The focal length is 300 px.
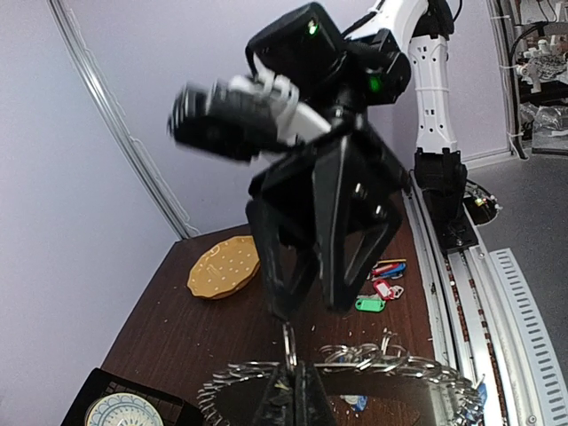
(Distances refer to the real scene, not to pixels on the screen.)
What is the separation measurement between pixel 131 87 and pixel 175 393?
0.77 meters

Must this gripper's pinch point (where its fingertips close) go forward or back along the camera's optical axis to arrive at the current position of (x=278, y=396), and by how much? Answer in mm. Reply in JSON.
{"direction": "back", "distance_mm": 23}

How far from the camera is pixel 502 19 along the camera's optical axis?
0.42m

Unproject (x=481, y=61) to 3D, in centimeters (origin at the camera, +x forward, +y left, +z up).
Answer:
(51.2, -42.3, 35.9)

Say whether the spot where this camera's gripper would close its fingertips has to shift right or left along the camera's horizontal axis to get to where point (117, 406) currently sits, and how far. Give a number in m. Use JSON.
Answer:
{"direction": "left", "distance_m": 0.269}

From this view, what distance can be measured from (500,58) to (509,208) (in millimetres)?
341

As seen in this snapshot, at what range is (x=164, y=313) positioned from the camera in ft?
2.09

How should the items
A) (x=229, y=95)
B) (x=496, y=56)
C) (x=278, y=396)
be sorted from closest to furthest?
(x=278, y=396) → (x=229, y=95) → (x=496, y=56)

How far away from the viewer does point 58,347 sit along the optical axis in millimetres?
476

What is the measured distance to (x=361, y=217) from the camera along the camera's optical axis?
0.17 metres

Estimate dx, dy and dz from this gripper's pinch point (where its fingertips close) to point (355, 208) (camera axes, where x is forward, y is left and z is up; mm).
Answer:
(72, -34, 60)

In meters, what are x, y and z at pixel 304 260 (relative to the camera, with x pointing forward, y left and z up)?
(0.204, -0.008, -0.027)

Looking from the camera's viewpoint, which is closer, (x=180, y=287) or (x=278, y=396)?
(x=278, y=396)

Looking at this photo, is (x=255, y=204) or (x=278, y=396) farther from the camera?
(x=255, y=204)

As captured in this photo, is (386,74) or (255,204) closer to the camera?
(255,204)

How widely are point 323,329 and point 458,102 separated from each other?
57.4 cm

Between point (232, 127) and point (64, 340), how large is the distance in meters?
0.68

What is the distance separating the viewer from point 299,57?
0.615 feet

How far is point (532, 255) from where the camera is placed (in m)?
0.37

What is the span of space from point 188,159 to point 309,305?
55.6 cm

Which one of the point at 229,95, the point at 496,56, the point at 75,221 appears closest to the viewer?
the point at 229,95

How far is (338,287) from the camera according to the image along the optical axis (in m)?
0.14

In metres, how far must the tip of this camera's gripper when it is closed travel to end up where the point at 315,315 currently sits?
0.40

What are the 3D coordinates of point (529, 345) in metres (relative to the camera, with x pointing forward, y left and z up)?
(0.275, -0.301, -0.158)

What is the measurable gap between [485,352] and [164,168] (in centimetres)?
90.0

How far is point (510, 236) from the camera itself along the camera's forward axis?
42.2 centimetres

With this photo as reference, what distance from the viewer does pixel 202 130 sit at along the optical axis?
13.8cm
